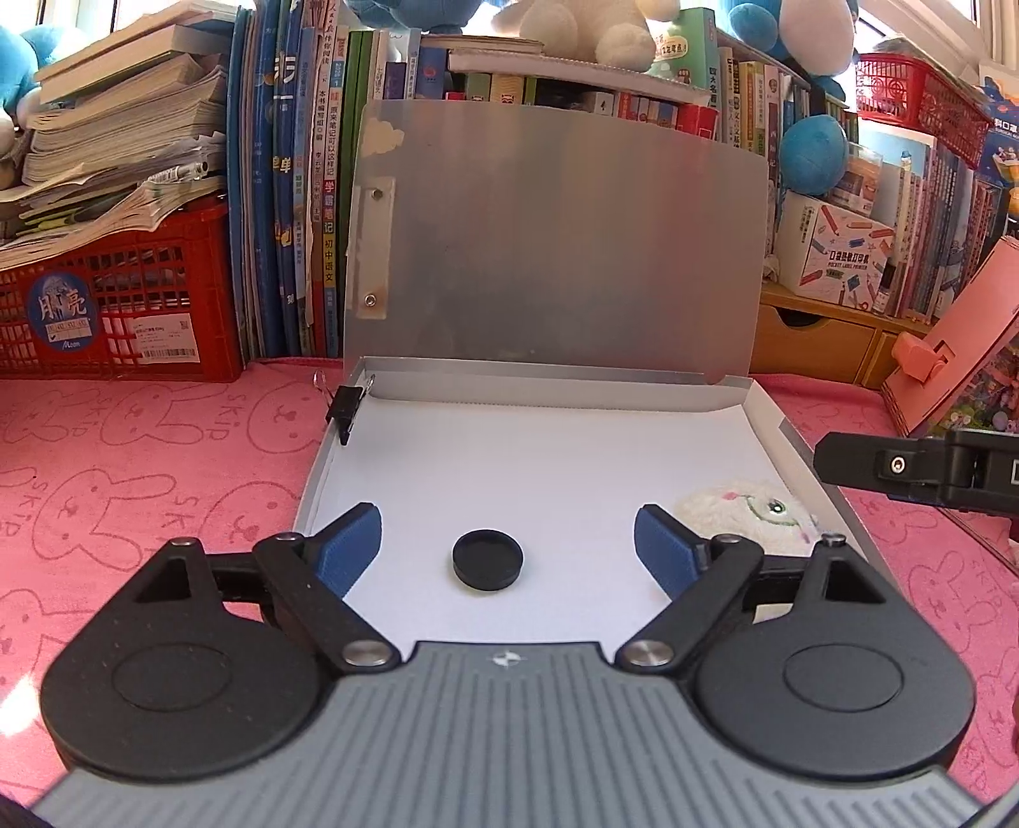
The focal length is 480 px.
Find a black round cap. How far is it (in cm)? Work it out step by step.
Position in the image: (486, 560)
Endpoints: (452, 560), (523, 560)
Size in the image = 523 − 452 = 71 px
Real size ≈ 3.3 cm
Depth = focal length × real size ÷ size in the image = 480 × 3.3 ÷ 71 = 22.3 cm
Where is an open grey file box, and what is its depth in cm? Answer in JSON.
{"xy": [797, 440], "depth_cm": 28.3}
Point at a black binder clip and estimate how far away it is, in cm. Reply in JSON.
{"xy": [343, 404], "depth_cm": 26.0}
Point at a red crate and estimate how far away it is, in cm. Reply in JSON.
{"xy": [121, 306], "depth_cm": 28.2}
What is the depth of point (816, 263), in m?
0.365
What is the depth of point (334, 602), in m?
0.073
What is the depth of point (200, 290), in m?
0.288
